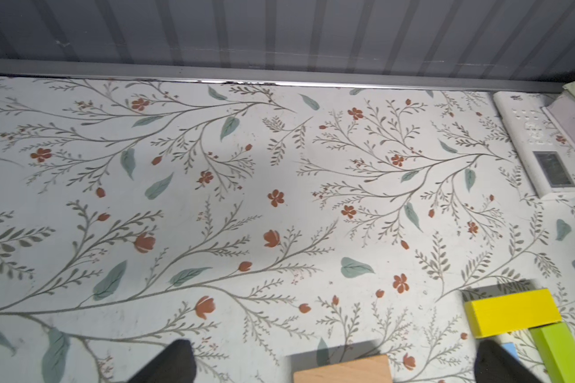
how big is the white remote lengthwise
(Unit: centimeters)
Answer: Estimated 15.3cm.
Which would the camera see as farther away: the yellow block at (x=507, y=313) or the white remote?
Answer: The white remote, I'd say.
